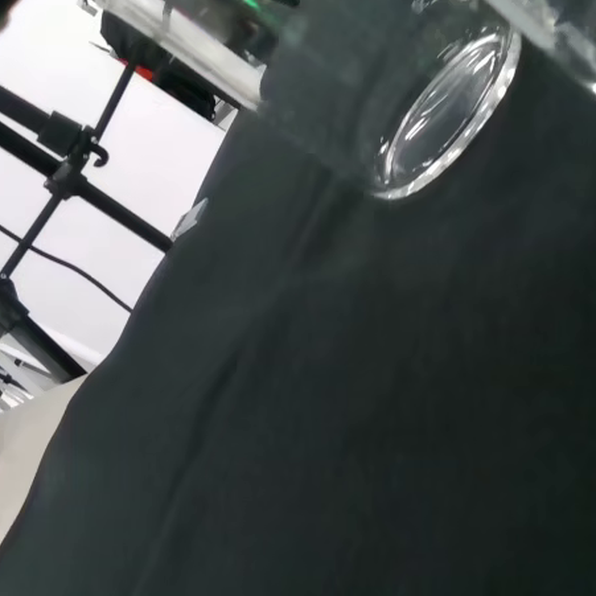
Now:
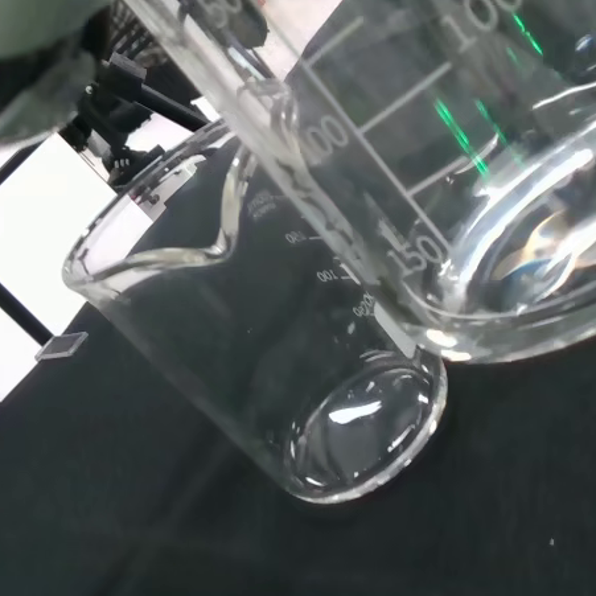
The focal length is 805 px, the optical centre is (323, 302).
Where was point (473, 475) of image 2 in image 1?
[550, 89]
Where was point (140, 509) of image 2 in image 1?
[263, 285]
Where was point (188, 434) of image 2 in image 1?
[295, 214]
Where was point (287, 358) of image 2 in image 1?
[349, 62]
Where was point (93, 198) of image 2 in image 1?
hidden
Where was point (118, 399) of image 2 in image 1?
[237, 226]
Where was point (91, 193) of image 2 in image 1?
hidden
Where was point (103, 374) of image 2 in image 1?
[223, 216]
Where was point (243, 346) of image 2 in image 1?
[295, 44]
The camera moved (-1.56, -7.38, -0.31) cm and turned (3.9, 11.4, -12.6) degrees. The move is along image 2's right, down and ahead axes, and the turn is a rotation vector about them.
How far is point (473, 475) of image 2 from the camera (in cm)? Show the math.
In image 1: (550, 89)
Lens distortion: small
Without the rotation = (550, 89) rotated by (-3.9, -11.4, 12.6) degrees = (416, 188)
Disparity in y = 188 - 475 = -287 px
Pixels from centre = 188 - 302 = -114 px
Depth = (focal length * move down - pixels from centre * move ahead) / disparity = (805 * (-7.38) - (-114) * (-0.31)) / (-287) = (-5940.9 - 35.34) / (-287) = -5976.24 / (-287) = 20.8 cm
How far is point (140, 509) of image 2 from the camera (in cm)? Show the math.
In image 1: (263, 285)
Lens distortion: small
Without the rotation = (263, 285) rotated by (-3.9, -11.4, 12.6) degrees = (98, 309)
Disparity in y = 309 - 509 = -200 px
Pixels from centre = 309 - 302 = 7 px
Depth = (focal length * move down - pixels from centre * move ahead) / disparity = (805 * (-7.38) - 7 * (-0.31)) / (-200) = (-5940.9 - (-2.17)) / (-200) = -5938.73 / (-200) = 29.7 cm
